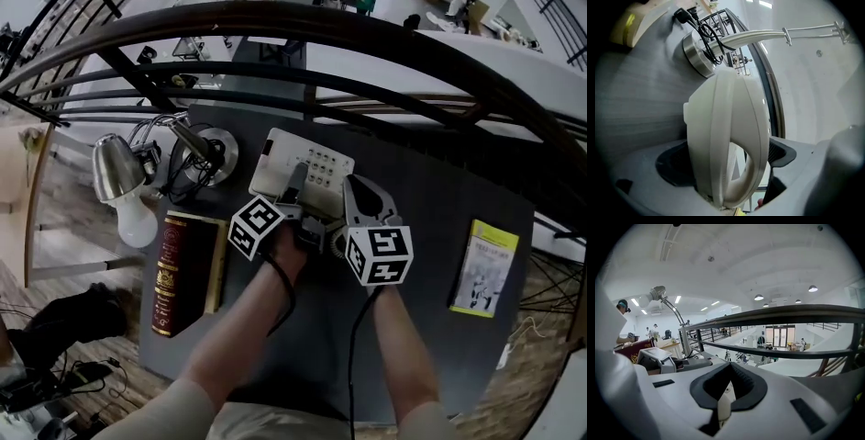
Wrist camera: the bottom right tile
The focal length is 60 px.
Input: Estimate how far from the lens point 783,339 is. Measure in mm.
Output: 5692mm
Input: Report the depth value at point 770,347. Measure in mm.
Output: 4608mm
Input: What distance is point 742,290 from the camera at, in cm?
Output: 438cm
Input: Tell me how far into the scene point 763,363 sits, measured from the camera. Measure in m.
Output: 4.27m
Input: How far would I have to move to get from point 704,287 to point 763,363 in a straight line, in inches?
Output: 240in
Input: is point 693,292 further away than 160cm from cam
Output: yes
